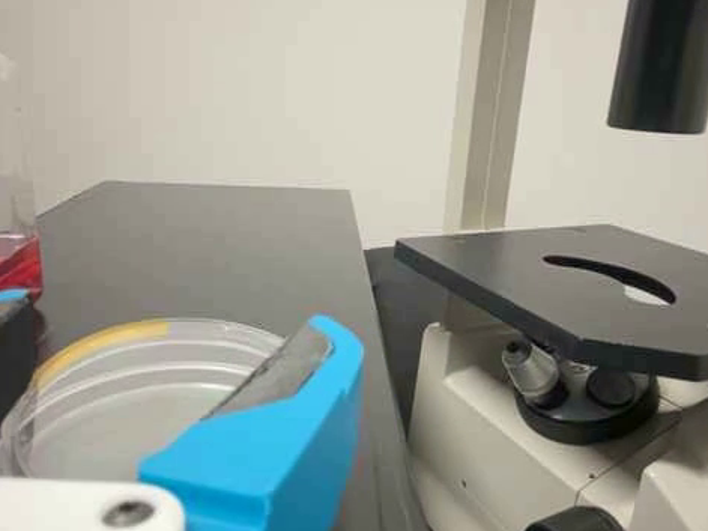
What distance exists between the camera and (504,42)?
430 millimetres

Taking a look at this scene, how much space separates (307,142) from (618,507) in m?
0.902

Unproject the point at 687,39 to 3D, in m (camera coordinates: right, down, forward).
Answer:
(0.152, -0.103, 0.299)

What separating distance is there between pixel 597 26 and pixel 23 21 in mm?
911

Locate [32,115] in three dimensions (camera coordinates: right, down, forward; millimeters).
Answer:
(-522, -244, 1092)

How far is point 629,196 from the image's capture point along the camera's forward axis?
114.2cm

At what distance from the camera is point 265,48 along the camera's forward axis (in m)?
1.071

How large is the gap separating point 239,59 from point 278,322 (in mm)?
840

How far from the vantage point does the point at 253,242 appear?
0.474 metres

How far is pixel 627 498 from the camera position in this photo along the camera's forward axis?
304 millimetres

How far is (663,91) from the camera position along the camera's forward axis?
1.010 feet

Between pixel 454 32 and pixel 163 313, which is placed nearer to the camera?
pixel 163 313

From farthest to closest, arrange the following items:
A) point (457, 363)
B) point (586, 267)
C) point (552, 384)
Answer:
point (457, 363) → point (586, 267) → point (552, 384)

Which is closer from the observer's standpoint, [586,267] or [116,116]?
[586,267]

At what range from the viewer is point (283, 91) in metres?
1.092

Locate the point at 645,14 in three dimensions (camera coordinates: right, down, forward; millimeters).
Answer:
(136, -117, 306)

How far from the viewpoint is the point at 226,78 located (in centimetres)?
108.1

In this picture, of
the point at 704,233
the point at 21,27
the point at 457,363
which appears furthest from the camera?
the point at 704,233

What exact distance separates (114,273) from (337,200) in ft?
0.939

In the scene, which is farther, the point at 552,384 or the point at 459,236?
the point at 459,236

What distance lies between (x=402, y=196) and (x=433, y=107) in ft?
0.525

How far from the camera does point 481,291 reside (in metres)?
0.320
